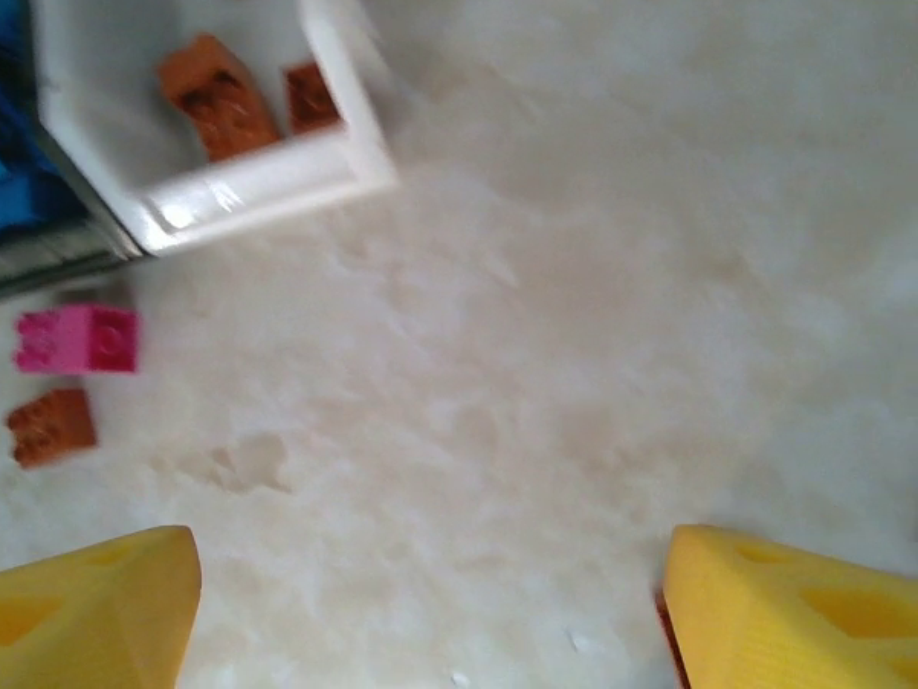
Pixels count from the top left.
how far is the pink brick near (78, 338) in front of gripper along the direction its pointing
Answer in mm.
roughly 177 mm
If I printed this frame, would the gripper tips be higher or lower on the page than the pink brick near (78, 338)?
lower
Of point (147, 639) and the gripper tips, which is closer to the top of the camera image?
the gripper tips
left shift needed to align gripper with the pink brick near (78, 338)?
yes
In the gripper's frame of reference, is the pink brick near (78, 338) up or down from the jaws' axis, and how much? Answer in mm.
51 mm down
